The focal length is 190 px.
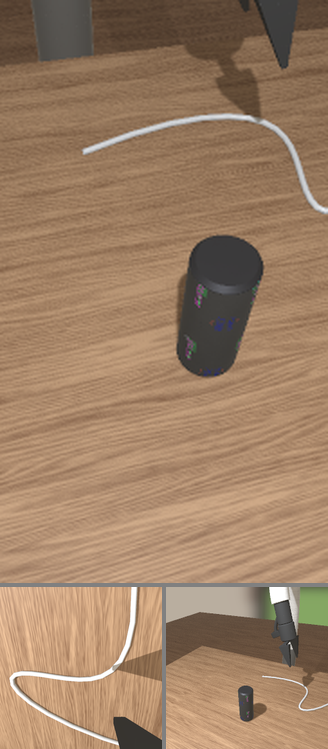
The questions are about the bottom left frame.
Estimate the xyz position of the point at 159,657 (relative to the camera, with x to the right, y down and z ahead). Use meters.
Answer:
(0.108, -0.015, 0.263)

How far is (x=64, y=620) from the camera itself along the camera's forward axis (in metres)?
0.245

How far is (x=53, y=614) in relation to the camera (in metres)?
0.241

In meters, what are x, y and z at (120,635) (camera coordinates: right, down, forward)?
(0.052, -0.042, 0.251)

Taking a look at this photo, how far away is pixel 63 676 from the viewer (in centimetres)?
28.1

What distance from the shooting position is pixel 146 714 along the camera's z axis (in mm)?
315

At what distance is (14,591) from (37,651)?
7.9 centimetres

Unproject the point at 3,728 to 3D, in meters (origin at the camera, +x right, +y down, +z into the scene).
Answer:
(-0.138, 0.108, 0.347)

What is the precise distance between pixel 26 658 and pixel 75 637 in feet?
0.254

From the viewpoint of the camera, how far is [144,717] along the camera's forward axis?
0.320 metres

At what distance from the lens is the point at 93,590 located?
225mm

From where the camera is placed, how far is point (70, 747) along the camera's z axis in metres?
0.365

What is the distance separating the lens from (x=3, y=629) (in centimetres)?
25.5

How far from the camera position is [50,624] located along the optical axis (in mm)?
248
